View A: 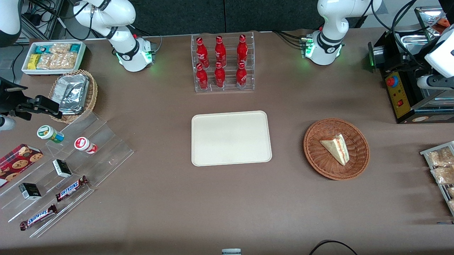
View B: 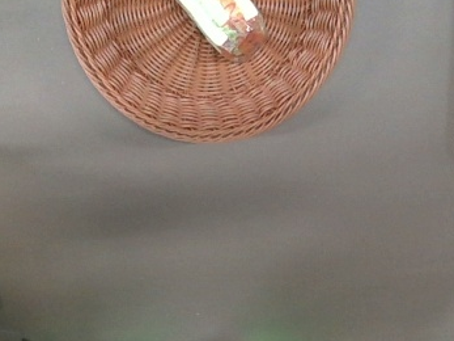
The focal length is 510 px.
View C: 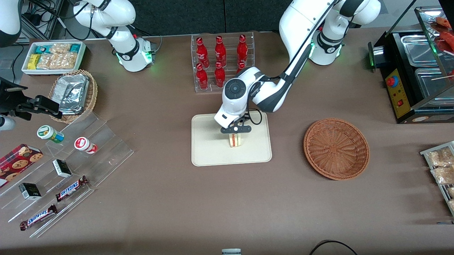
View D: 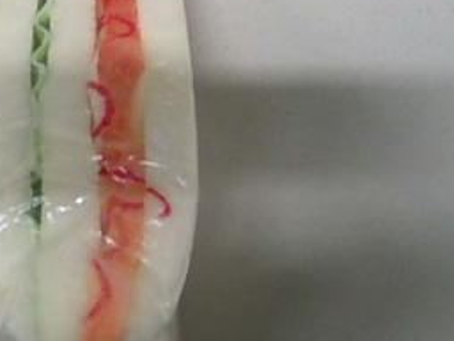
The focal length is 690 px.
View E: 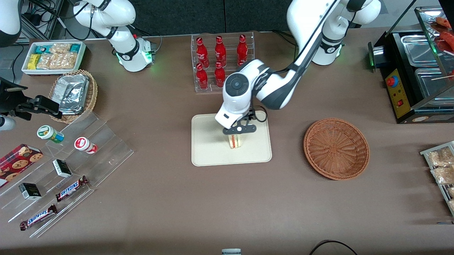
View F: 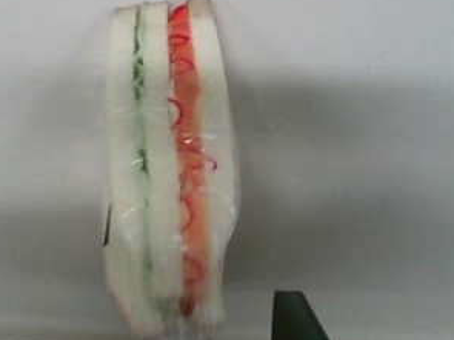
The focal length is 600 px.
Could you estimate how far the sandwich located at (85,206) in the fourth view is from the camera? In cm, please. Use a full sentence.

The distance from the camera to the sandwich located at (85,206) in the fourth view is 14.2 cm.

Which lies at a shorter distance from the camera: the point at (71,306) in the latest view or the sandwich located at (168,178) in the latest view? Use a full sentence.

Out of the point at (71,306) in the latest view and the sandwich located at (168,178) in the latest view, closest to the camera is the sandwich located at (168,178) in the latest view.

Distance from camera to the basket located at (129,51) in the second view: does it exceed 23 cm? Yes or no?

Yes

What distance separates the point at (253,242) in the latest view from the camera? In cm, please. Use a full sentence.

From the lens, the point at (253,242) in the latest view is about 32.9 cm away.

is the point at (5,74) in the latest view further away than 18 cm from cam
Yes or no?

Yes

